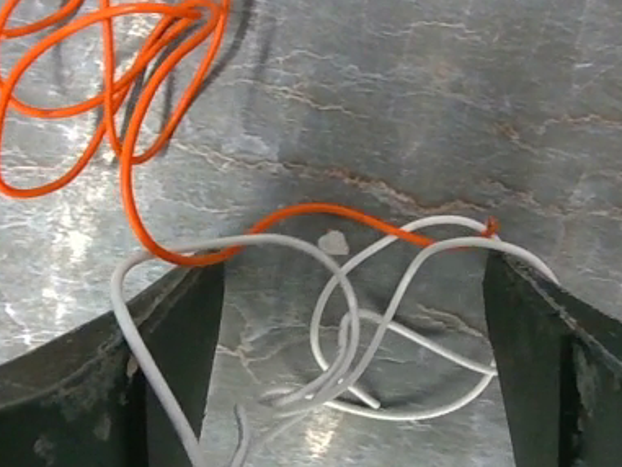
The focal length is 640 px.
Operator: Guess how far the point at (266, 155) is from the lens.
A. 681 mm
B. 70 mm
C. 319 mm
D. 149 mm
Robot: D. 149 mm
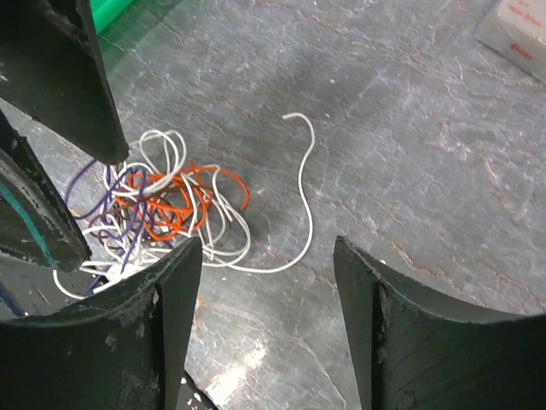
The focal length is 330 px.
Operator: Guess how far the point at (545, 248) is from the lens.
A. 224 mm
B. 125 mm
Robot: A. 224 mm
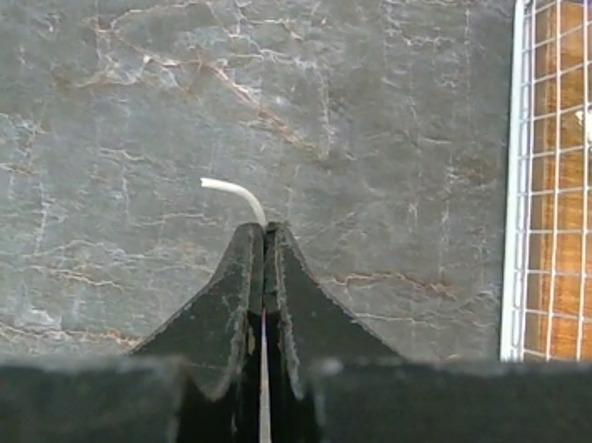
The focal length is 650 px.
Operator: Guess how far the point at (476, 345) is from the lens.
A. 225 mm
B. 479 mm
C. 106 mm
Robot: A. 225 mm
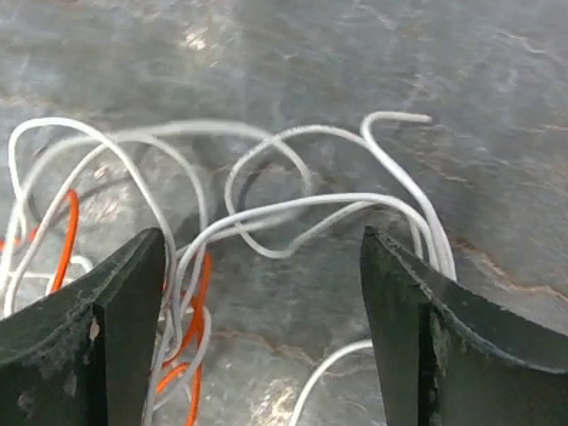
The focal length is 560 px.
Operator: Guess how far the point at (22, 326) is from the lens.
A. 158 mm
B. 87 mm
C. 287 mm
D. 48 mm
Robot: B. 87 mm
